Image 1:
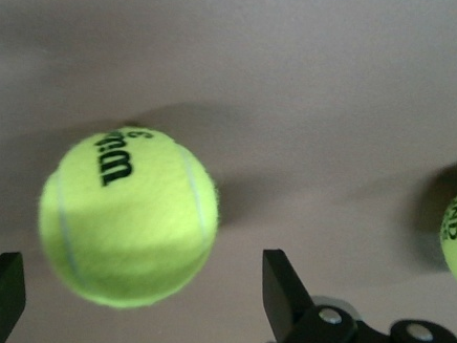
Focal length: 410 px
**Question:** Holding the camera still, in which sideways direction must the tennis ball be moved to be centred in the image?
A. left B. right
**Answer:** B

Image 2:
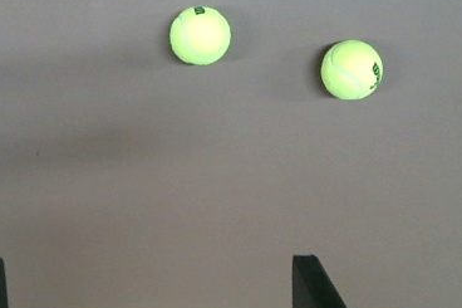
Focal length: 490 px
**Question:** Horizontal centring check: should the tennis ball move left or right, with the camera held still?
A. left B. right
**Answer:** A

